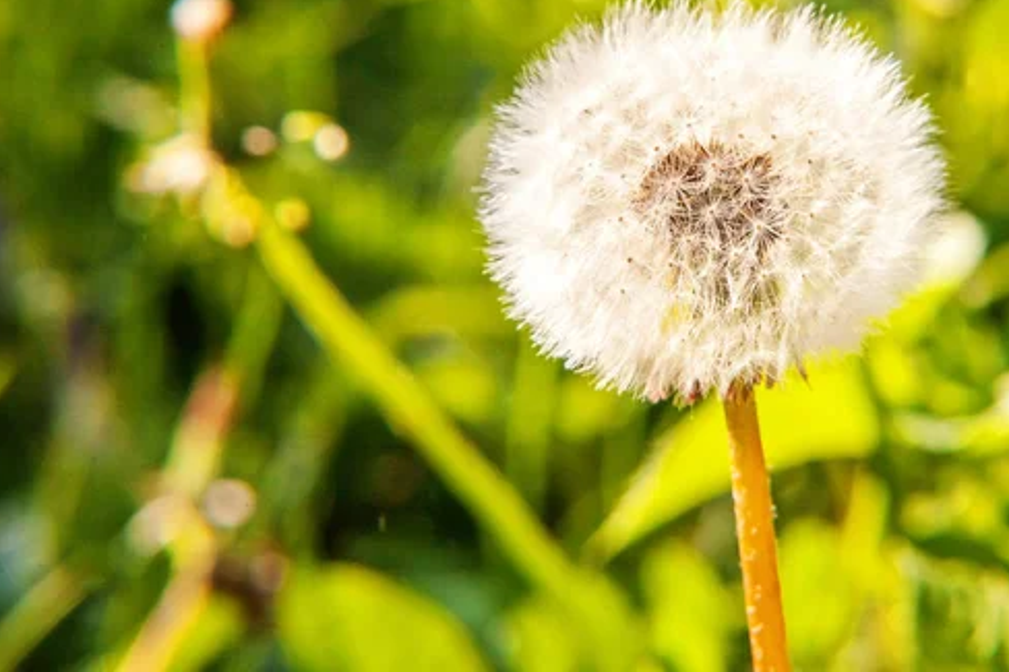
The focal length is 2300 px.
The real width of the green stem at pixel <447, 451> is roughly 5 mm.
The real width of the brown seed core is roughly 14 mm.
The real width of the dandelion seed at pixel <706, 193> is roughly 45 mm.
